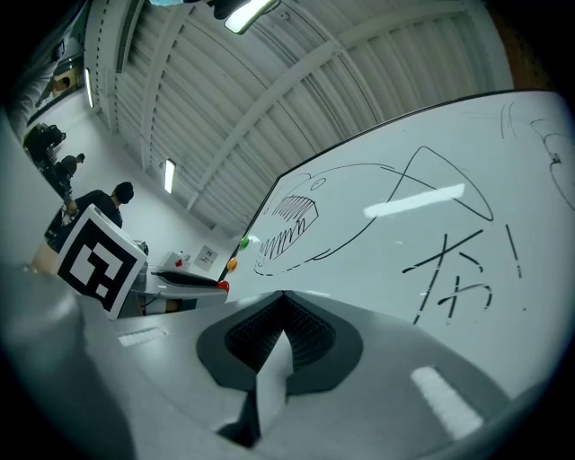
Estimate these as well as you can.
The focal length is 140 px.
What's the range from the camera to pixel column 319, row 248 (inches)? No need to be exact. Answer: 6 inches
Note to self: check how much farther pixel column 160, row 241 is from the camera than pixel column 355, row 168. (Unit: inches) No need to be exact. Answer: 88 inches
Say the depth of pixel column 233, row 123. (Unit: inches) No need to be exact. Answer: 55 inches
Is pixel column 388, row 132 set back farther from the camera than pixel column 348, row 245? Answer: yes
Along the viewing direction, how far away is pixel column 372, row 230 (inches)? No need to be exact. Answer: 5 inches
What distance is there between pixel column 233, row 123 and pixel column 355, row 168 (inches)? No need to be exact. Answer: 73 inches
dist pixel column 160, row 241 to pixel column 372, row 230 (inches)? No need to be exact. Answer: 149 inches
